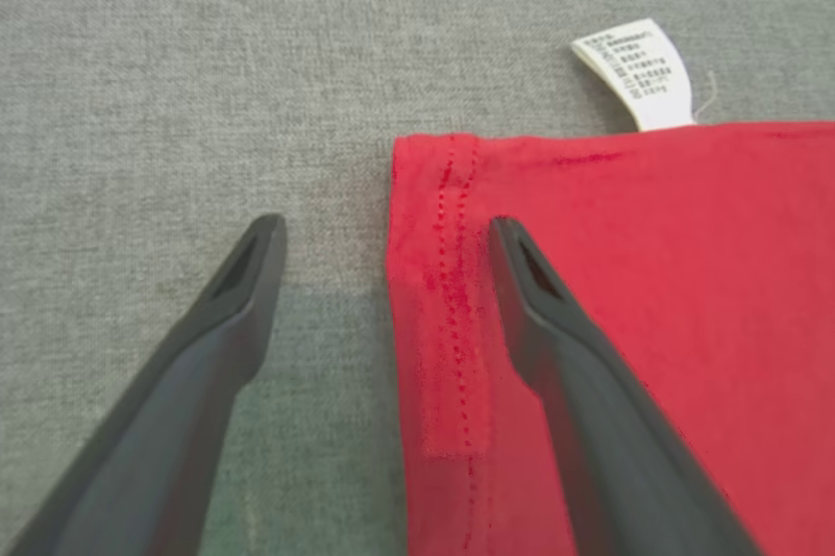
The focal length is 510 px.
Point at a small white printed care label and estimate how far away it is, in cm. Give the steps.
Position in the image: (639, 70)
Endpoints: (608, 29), (688, 124)
Span in pixels = sqrt((688 - 608)^2 + (124 - 29)^2) = 124 px
Actual span: about 3.2 cm
Depth = focal length * actual span / span in pixels = 510 * 3.2 / 124 = 13.2 cm
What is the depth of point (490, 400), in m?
0.104
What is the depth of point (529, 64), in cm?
13.0
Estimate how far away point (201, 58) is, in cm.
11.8
